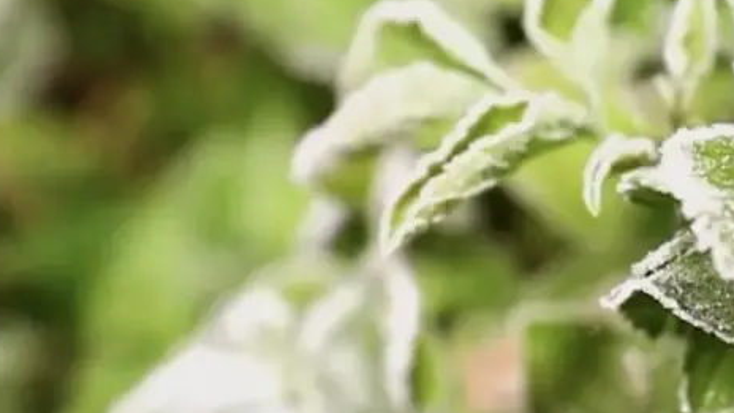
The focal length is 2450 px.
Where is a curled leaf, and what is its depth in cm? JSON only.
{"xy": [478, 159], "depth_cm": 23.8}
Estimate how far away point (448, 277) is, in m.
0.30
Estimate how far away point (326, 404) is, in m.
0.28
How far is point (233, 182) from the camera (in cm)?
34.2
